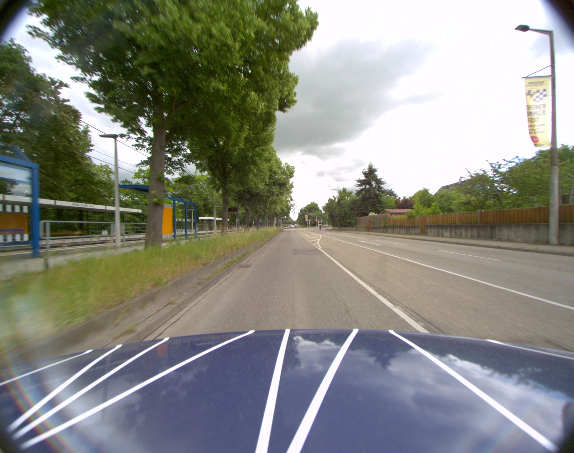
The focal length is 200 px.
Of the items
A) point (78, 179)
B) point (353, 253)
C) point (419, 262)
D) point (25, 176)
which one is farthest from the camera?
point (78, 179)

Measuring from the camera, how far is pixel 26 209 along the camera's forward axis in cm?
471

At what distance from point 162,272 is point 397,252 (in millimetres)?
10812

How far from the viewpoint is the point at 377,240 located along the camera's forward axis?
18.8 m

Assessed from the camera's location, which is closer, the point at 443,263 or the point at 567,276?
the point at 567,276

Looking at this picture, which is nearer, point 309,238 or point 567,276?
point 567,276

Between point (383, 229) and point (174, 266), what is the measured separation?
29.8 metres

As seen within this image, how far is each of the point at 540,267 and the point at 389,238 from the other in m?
13.3

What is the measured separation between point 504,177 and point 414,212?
315 inches

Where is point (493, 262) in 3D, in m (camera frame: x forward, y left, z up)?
(7.60, -7.75, -1.28)

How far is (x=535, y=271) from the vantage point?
616 centimetres

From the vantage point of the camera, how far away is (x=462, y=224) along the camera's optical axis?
53.8 feet

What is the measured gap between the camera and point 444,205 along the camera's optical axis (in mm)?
26625

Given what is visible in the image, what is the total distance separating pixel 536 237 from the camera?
444 inches

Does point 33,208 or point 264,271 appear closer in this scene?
point 33,208

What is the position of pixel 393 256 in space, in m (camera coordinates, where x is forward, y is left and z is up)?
(9.74, -5.09, -1.35)

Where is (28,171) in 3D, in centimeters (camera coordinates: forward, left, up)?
(471, 607, 133)

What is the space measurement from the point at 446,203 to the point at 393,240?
49.9 ft

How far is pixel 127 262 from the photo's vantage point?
217 inches

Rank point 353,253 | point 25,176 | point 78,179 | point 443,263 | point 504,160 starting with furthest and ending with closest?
1. point 78,179
2. point 504,160
3. point 353,253
4. point 443,263
5. point 25,176

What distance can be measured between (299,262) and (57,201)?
67.2 feet

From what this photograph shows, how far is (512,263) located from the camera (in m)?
7.42

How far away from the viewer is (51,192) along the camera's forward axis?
16282 millimetres
